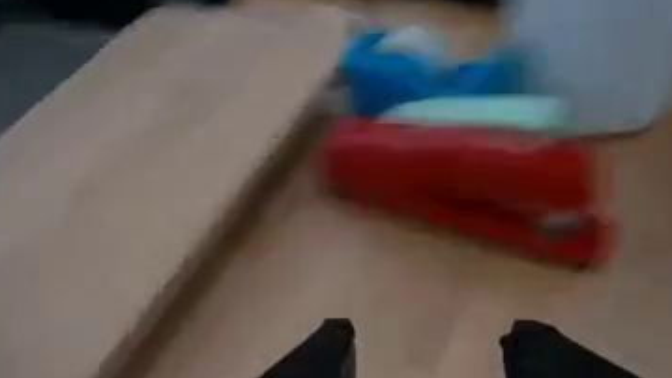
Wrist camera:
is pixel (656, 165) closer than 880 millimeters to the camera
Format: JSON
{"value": true}

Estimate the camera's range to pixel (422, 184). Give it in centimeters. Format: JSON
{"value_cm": 36}

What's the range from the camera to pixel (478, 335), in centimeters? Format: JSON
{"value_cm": 32}

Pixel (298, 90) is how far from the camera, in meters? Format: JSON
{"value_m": 0.43}

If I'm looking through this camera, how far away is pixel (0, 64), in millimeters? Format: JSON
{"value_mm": 2242}

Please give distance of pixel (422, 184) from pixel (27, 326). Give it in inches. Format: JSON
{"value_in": 9}

